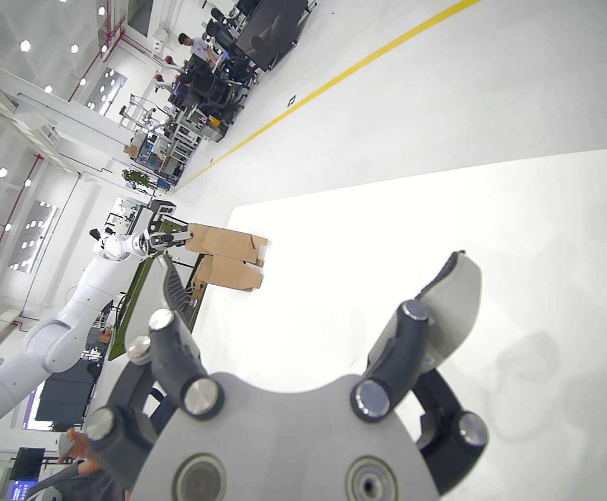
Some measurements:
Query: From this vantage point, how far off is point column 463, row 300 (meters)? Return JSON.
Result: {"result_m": 0.073}
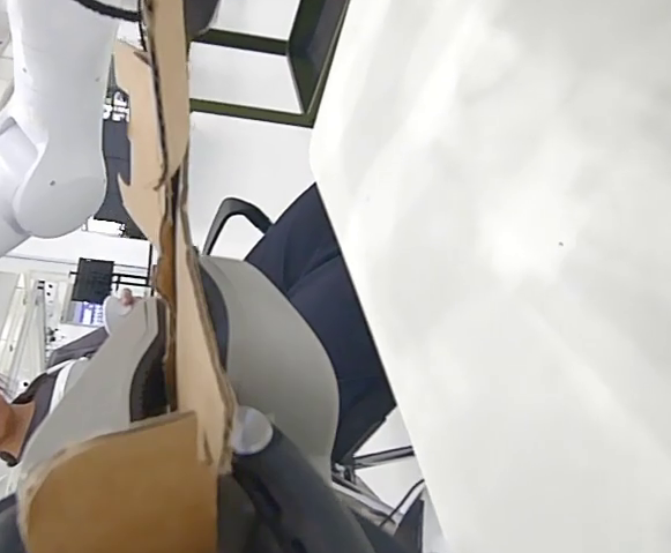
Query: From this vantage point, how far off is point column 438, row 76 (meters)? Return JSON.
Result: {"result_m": 0.406}
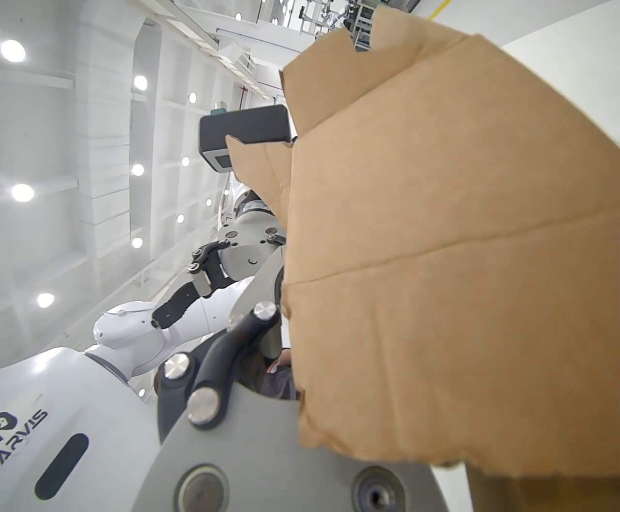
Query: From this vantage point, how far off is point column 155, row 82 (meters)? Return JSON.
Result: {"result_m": 3.977}
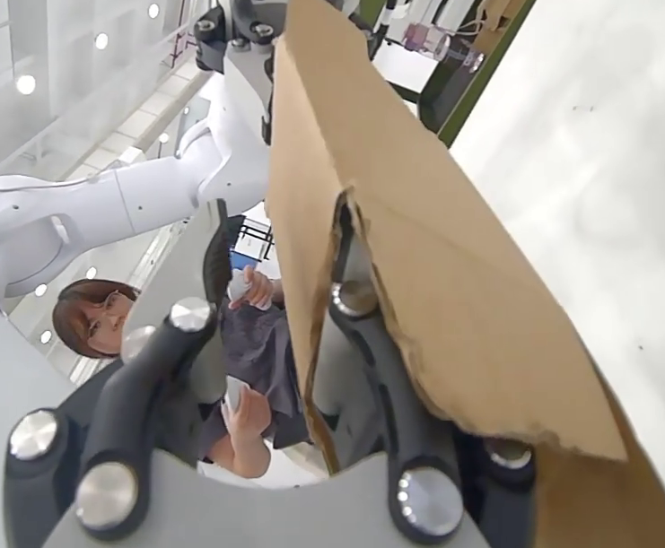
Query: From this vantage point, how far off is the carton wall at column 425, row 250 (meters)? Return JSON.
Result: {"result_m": 0.083}
